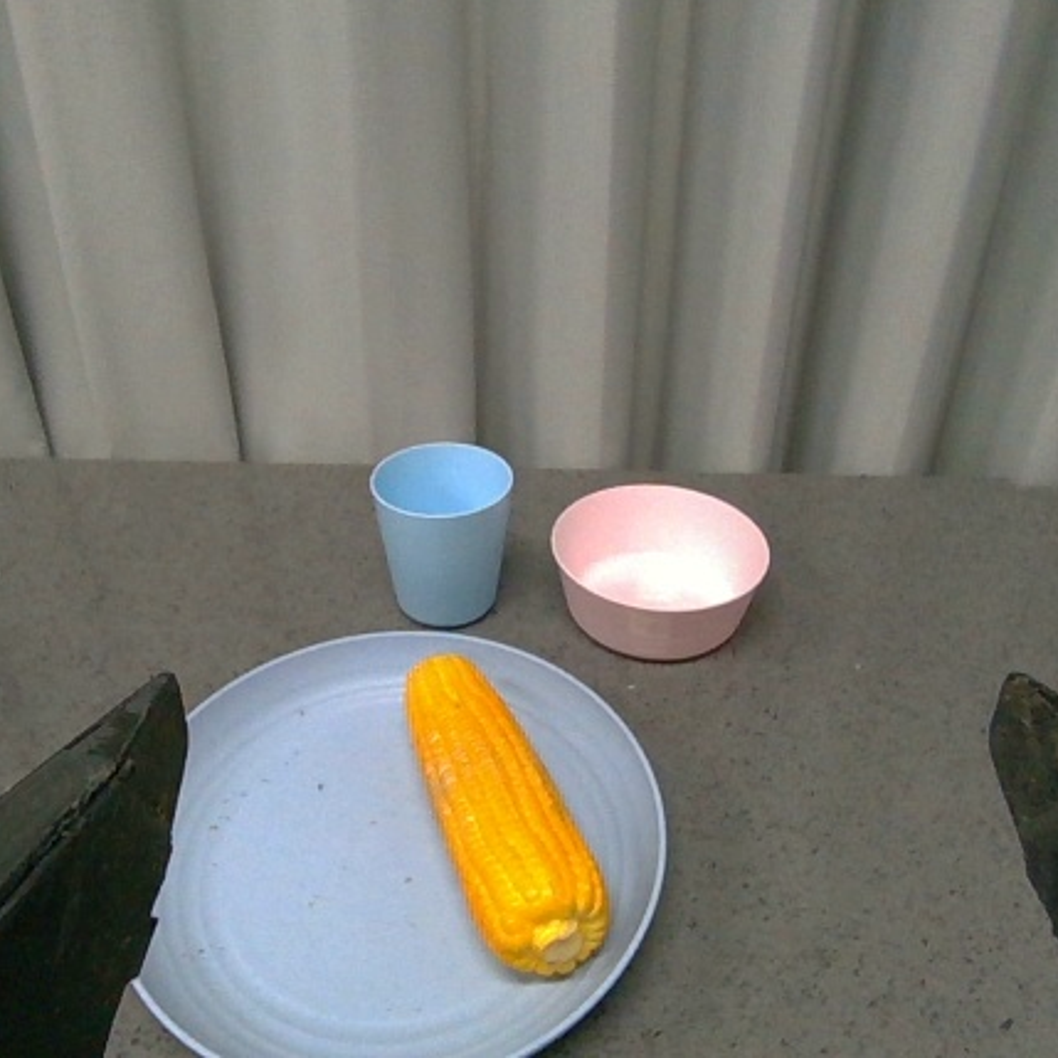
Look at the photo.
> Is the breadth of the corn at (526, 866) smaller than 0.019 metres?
No.
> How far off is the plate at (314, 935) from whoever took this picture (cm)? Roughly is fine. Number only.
38
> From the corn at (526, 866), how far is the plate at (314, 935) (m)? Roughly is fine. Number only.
0.09
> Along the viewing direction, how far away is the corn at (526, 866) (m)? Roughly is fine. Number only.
0.36
